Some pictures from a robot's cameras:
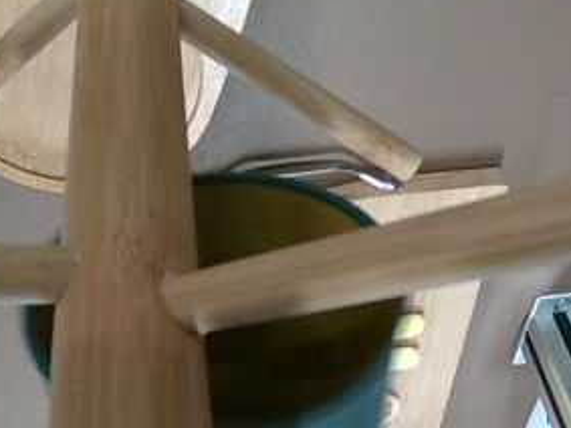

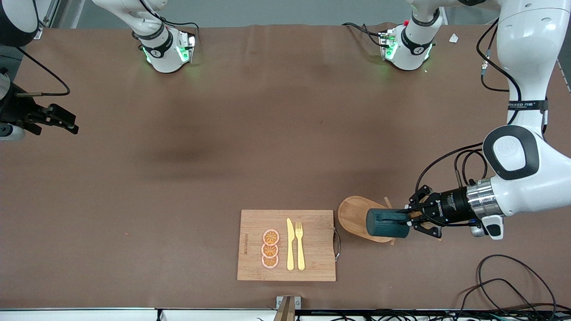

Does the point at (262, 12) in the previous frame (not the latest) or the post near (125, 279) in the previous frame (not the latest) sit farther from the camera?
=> the point at (262, 12) in the previous frame (not the latest)
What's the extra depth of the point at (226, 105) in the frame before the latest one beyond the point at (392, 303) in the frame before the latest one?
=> 9.7 inches, approximately.
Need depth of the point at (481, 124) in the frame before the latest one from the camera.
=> The camera is 17.0 inches from the point at (481, 124) in the frame before the latest one.
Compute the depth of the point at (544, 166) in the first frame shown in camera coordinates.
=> I'd estimate 18.0 inches.
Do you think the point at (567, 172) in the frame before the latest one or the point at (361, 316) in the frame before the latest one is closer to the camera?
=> The point at (361, 316) in the frame before the latest one, by the look of it.
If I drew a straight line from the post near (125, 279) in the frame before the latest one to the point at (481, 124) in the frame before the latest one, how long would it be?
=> They're about 13.5 inches apart.
